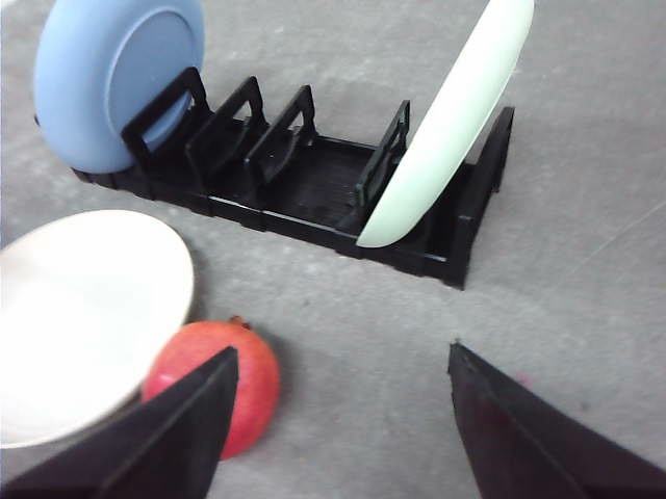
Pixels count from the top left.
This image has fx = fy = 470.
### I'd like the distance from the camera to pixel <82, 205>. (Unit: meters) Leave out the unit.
0.466

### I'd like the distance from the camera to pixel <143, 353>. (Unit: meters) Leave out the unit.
0.349

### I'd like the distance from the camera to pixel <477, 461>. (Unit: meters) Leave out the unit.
0.105

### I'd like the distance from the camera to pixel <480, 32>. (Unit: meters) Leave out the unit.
0.224

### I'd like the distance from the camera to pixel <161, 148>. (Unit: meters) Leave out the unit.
0.458

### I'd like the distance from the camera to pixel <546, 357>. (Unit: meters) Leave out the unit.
0.310

